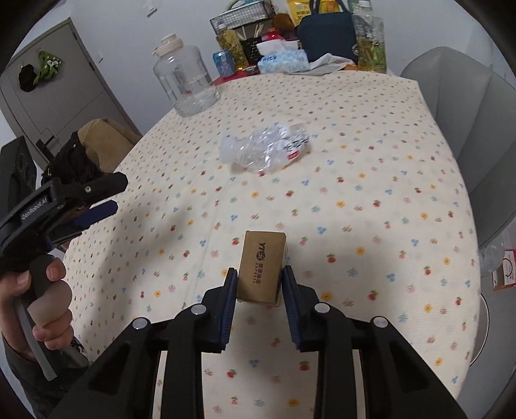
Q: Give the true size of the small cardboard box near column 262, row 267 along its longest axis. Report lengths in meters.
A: That's around 0.044 meters.
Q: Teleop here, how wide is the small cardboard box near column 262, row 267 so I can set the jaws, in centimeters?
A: Roughly 2.5 centimeters.
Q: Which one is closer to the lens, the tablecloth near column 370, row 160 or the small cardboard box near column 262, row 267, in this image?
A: The small cardboard box.
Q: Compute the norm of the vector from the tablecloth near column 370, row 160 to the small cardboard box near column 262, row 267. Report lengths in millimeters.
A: roughly 180 millimeters
